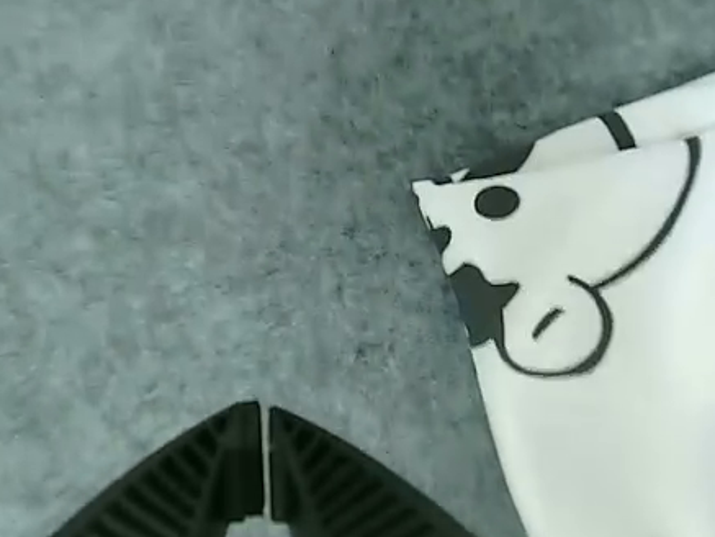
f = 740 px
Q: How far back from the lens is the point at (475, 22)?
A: 21.9 centimetres
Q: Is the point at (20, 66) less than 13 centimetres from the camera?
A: no
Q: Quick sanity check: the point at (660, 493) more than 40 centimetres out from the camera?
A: no
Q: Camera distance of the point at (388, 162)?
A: 21.7 centimetres
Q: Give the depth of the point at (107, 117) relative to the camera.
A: 21.9 centimetres
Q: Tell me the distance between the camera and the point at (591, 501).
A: 19.6 centimetres
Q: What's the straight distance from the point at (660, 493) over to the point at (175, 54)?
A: 18.0 centimetres
